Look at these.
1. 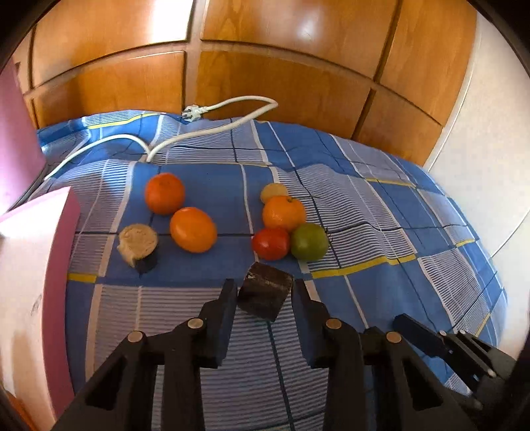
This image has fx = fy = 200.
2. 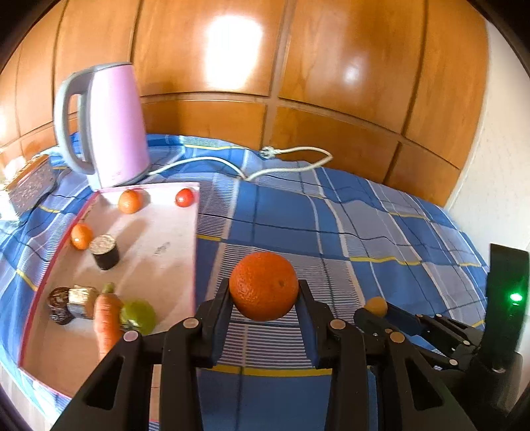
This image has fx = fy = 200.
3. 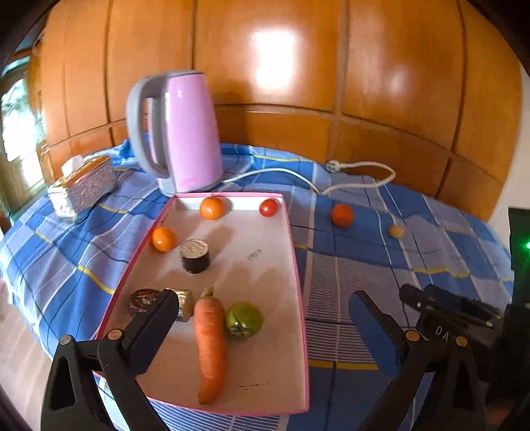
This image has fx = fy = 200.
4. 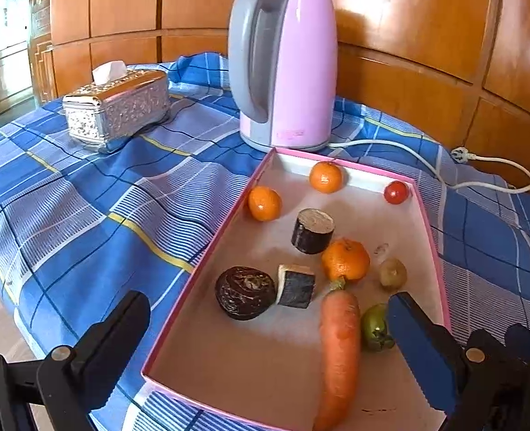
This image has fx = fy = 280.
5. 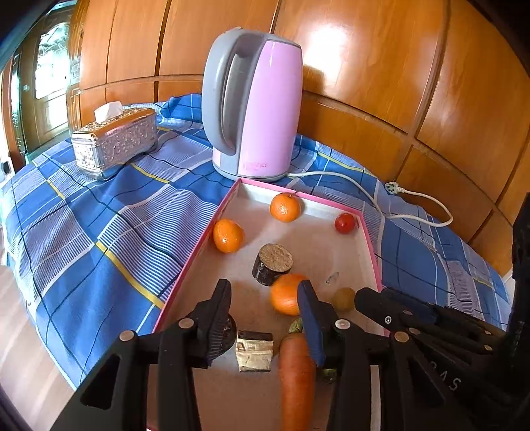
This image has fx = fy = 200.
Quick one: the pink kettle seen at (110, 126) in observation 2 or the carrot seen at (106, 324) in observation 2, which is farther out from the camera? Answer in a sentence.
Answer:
Seen from the camera, of the carrot seen at (106, 324) in observation 2 and the pink kettle seen at (110, 126) in observation 2 the further one is the pink kettle.
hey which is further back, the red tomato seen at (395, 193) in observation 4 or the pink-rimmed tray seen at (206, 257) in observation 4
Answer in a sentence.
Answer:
Ranking the red tomato seen at (395, 193) in observation 4 and the pink-rimmed tray seen at (206, 257) in observation 4 by depth, the farther comes out as the red tomato.
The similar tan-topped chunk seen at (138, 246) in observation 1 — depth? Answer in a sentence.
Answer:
Measured from the camera, the similar tan-topped chunk seen at (138, 246) in observation 1 is 5.0 inches away.
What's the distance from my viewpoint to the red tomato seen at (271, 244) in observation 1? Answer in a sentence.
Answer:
The z-distance from the camera to the red tomato seen at (271, 244) in observation 1 is 6.4 inches.
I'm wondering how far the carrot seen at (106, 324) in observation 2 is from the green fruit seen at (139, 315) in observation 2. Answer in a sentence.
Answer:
distance from the green fruit seen at (139, 315) in observation 2 to the carrot seen at (106, 324) in observation 2 is roughly 1.3 inches
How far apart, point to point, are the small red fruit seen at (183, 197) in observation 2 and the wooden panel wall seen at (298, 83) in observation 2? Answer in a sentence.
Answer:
The direct distance between the small red fruit seen at (183, 197) in observation 2 and the wooden panel wall seen at (298, 83) in observation 2 works out to 14.9 inches.
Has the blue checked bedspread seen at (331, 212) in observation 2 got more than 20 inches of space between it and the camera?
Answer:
no
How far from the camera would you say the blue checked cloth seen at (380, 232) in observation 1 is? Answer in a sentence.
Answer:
The depth of the blue checked cloth seen at (380, 232) in observation 1 is 9.0 inches.
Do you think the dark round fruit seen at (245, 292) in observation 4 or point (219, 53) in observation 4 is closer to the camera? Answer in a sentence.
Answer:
Of the dark round fruit seen at (245, 292) in observation 4 and point (219, 53) in observation 4, the one in front from the camera's view is the dark round fruit seen at (245, 292) in observation 4.
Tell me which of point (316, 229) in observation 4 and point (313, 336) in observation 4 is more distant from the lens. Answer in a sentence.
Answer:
Between point (316, 229) in observation 4 and point (313, 336) in observation 4, the one lying at greater depth is point (316, 229) in observation 4.
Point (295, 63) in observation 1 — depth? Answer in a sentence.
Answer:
The z-distance from the camera to point (295, 63) in observation 1 is 11.1 inches.
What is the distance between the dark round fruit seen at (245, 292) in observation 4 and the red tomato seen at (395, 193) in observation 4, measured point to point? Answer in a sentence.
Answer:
A string stretched from the dark round fruit seen at (245, 292) in observation 4 to the red tomato seen at (395, 193) in observation 4 would measure 8.9 inches.
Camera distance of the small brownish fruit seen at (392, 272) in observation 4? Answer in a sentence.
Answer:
The image puts the small brownish fruit seen at (392, 272) in observation 4 at a depth of 8.5 inches.
